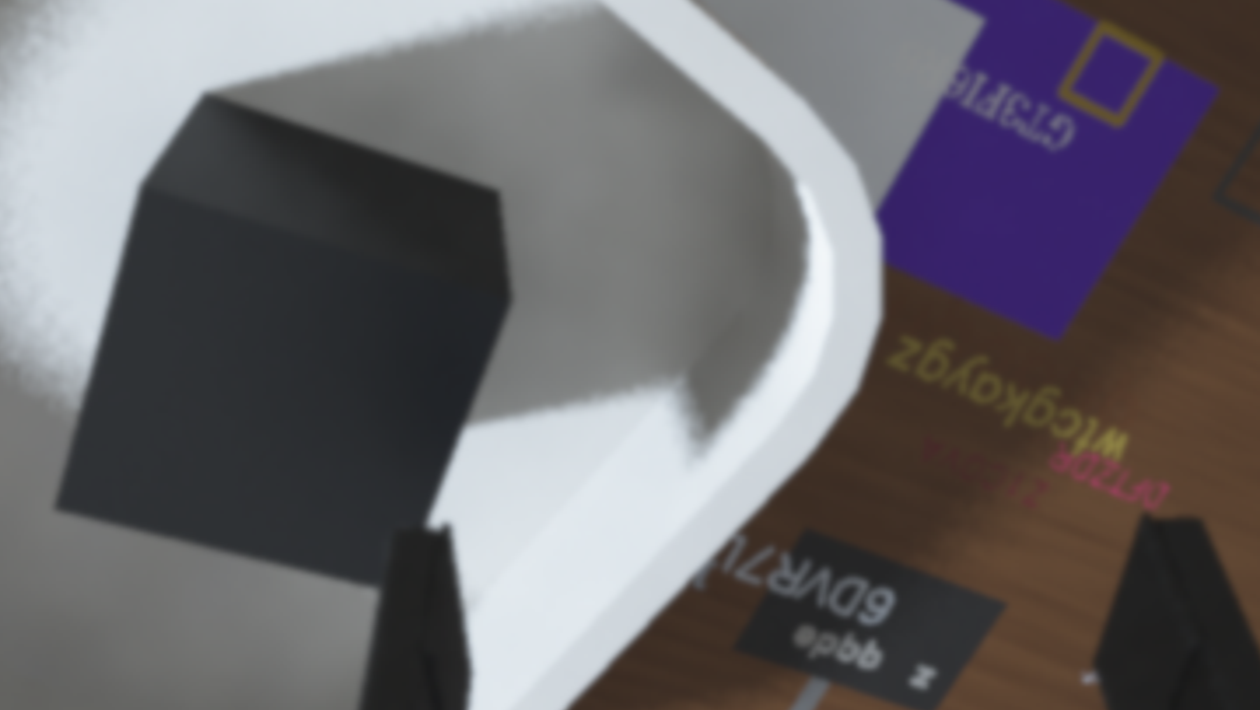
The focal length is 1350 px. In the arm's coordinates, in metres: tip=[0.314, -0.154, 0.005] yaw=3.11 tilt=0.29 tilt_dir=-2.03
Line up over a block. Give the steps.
Block: at (288, 344)
Where the gripper would land: (682, 327)
Error right in the picture: about -0.050 m
Error up in the picture: about 0.018 m
Picture right, in the arm's axes = (cos(yaw), sin(yaw)) = (cos(3.11), sin(3.11)) = (-1.000, 0.032)
Picture up, in the arm's axes = (-sin(yaw), cos(yaw)) = (-0.032, -1.000)
Move = error right * picture right + error up * picture up = -0.050 * (-1.000, 0.032) + 0.018 * (-0.032, -1.000) = (0.049, -0.020) m
Goal = tip + move = (0.314, -0.154) + (0.049, -0.020) = (0.363, -0.174) m
Distance to move = sqrt(0.049^2 + (-0.020)^2) = 0.053 m
Lined up before moving (within 0.02 m)? 0.053 >= 0.02, so no
